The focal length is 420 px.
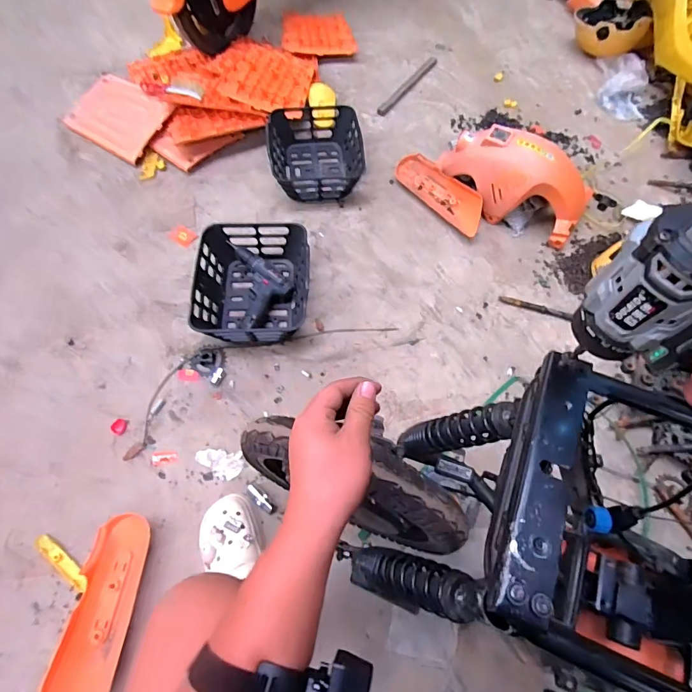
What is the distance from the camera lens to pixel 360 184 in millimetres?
1340

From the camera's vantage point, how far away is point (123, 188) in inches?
52.56

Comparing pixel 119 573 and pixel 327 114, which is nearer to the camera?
pixel 119 573

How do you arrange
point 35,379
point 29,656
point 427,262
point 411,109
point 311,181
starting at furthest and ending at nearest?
point 411,109 > point 311,181 > point 427,262 > point 35,379 > point 29,656

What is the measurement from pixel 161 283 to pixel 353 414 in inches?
38.25

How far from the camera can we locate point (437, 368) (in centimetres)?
104.9

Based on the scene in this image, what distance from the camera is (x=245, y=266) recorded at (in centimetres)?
116.0

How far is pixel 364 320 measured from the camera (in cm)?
109.9

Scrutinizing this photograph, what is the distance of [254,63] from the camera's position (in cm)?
149.9

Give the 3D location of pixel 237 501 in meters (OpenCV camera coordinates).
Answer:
(-0.212, 0.306, 0.829)

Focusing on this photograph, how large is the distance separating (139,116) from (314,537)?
1.58m

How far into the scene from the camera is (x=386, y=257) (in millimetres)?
1214

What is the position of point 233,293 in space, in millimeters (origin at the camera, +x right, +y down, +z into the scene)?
(-303, -142, 1138)

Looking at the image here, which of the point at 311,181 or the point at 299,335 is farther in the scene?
the point at 311,181

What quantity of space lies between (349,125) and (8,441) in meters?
1.27

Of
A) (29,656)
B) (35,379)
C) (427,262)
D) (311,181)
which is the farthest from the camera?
(311,181)

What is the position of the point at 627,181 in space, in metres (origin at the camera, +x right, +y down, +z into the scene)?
(0.948, -0.555, 1.421)

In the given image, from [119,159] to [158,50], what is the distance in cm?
65.9

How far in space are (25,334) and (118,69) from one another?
1.45 meters

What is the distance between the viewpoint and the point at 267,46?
1.62 m

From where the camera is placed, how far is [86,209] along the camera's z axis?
1285mm

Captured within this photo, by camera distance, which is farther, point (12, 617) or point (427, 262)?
point (427, 262)

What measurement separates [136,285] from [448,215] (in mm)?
929
